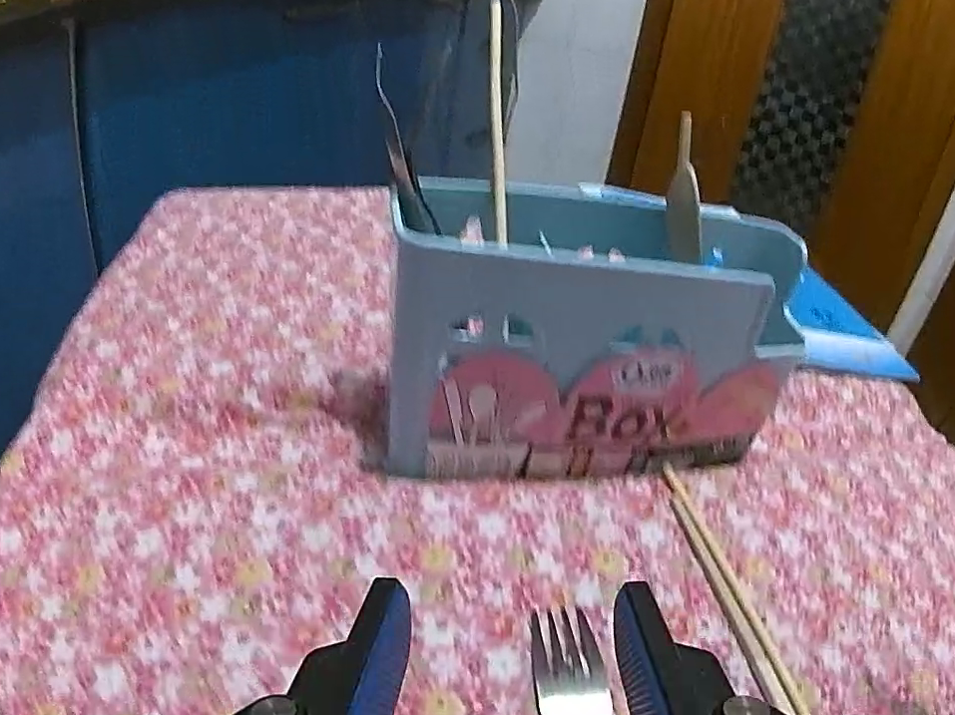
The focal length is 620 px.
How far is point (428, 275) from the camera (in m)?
0.200
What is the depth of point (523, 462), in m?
0.266
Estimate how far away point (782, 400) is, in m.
0.363
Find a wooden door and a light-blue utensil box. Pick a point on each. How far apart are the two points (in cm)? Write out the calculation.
Wooden door: pixel (832, 27), depth ≈ 102.2 cm
Light-blue utensil box: pixel (583, 356), depth ≈ 23.0 cm
Difference across the image ≈ 113.8 cm
Depth difference = 102.2 - 23.0 = 79.2 cm
Total distance = √(difference across the image² + depth difference²) = √(113.8² + 79.2²) = 138.6 cm
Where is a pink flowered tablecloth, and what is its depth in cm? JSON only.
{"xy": [204, 536], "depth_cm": 21.5}
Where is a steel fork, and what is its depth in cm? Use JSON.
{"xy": [575, 685], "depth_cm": 19.8}
